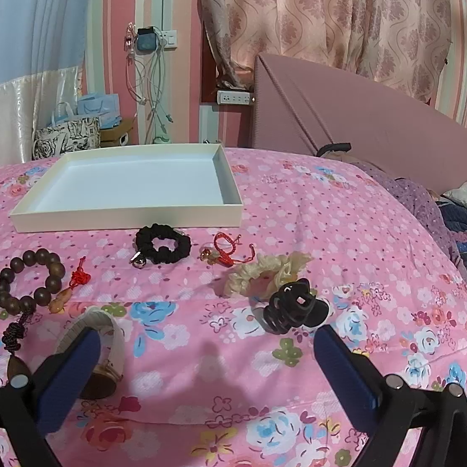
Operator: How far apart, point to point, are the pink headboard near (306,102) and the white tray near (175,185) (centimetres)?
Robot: 88.5 cm
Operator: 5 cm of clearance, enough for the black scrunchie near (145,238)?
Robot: No
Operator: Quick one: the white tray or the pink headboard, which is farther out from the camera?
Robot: The pink headboard
